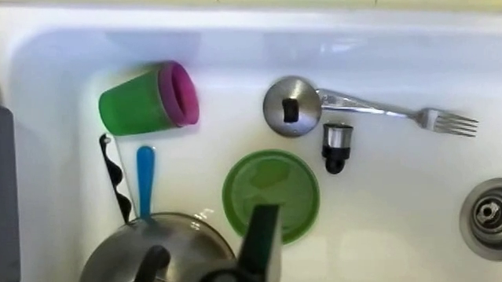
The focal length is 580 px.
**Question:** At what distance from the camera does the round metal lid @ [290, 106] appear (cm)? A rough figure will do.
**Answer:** 73 centimeters.

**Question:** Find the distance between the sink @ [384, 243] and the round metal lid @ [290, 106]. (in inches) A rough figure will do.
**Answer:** 9 inches.

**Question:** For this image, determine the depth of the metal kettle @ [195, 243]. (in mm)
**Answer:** 706 millimeters.

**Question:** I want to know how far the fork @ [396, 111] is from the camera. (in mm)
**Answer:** 740 millimeters.

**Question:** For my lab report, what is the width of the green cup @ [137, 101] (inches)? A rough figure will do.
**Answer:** 3 inches.

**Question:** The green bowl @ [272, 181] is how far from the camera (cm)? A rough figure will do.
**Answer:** 73 centimeters.

